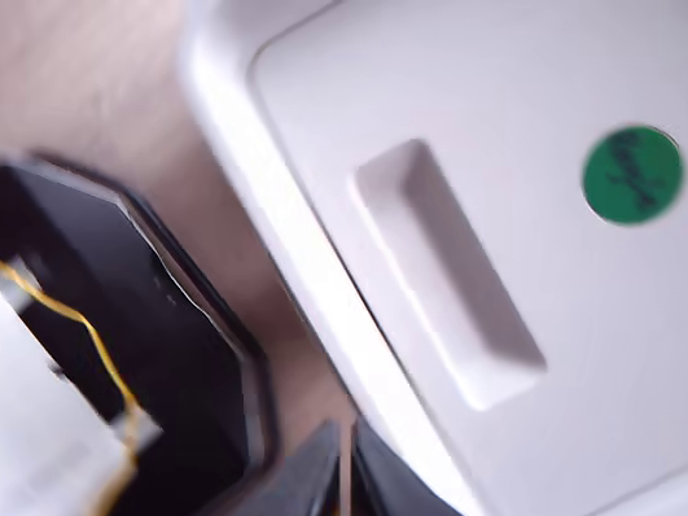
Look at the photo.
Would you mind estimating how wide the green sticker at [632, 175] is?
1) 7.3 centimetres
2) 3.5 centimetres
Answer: 2) 3.5 centimetres
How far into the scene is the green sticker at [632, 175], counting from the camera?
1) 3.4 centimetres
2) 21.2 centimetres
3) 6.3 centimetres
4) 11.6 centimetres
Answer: 2) 21.2 centimetres
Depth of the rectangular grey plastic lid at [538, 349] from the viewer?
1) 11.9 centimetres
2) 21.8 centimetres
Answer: 2) 21.8 centimetres
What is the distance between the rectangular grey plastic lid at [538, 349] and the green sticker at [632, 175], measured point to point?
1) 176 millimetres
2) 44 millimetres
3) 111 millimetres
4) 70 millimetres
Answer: 4) 70 millimetres
